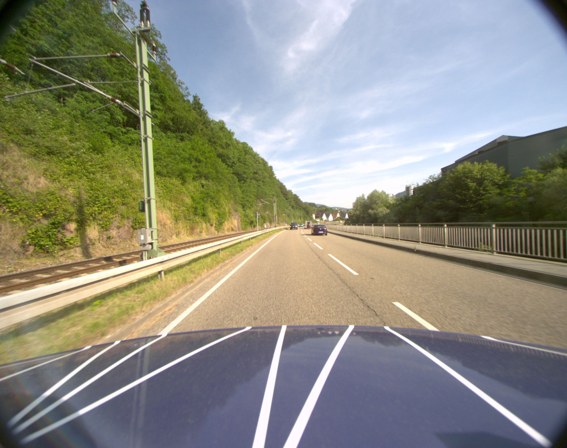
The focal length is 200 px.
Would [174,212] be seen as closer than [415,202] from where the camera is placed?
Yes

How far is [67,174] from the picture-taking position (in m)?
12.2

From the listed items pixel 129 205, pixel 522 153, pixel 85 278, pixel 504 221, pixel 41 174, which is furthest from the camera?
pixel 522 153

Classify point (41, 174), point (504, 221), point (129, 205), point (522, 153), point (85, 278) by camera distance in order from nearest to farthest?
point (85, 278) < point (41, 174) < point (129, 205) < point (504, 221) < point (522, 153)

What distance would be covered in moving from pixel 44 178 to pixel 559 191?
4340 centimetres

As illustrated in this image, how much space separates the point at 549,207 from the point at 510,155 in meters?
19.5

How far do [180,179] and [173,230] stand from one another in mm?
9551

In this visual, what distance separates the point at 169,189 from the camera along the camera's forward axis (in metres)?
22.3

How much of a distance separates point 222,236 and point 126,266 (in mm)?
18268

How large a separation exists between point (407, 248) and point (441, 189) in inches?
1474

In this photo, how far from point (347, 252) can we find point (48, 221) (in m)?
16.1

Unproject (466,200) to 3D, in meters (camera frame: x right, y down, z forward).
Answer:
(31.40, -4.41, 34.41)

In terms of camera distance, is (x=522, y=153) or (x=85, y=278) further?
(x=522, y=153)

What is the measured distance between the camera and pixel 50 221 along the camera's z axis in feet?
33.7

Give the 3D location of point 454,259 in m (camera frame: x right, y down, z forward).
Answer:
(6.61, 1.29, 7.78)

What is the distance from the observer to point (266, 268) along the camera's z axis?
24.8 ft

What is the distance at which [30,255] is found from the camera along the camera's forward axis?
9769mm

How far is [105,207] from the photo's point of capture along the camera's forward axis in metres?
13.2

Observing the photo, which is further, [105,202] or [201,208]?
[201,208]

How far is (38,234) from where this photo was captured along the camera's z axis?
32.1 ft

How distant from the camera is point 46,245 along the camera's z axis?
10209mm

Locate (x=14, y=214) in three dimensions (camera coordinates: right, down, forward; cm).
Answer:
(-1225, -54, 904)

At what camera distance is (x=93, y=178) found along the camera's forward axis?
13.0m
